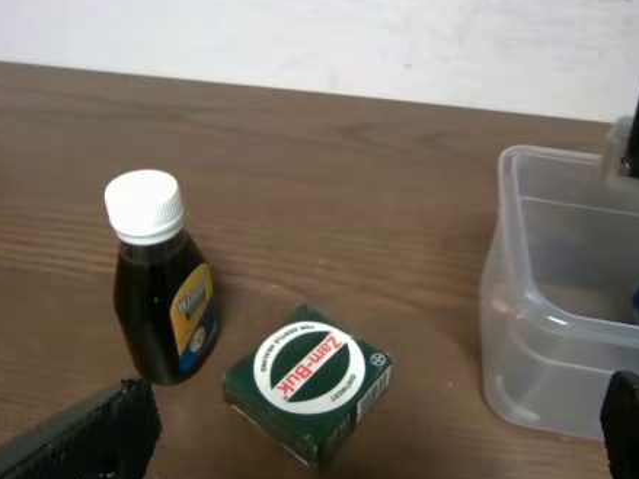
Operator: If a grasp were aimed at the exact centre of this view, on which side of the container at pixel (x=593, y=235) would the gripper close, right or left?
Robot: left
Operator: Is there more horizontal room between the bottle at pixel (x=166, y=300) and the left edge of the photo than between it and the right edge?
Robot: no
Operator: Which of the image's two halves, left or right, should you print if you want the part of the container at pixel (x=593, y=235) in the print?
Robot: right
